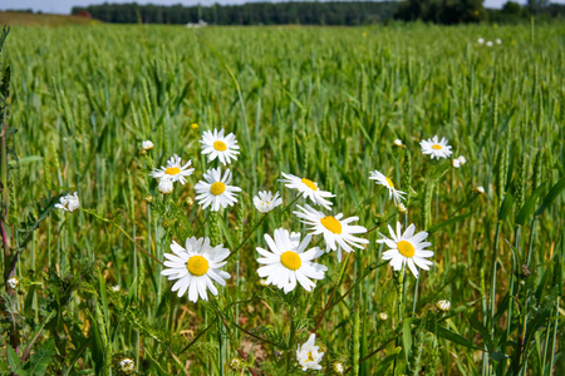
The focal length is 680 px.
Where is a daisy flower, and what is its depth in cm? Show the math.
Pixel: (333, 229)
Edge pixels: (293, 212), (367, 243)
Span in pixels = √((367 - 293)² + (243 - 212)²) = 80 px
Actual span ≈ 4.3 cm
Distance from the camera = focal length · actual span / span in pixels = 680 · 4.3 / 80 = 36.5 cm
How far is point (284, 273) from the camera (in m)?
0.344
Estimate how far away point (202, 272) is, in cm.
35.2
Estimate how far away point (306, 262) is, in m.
0.353
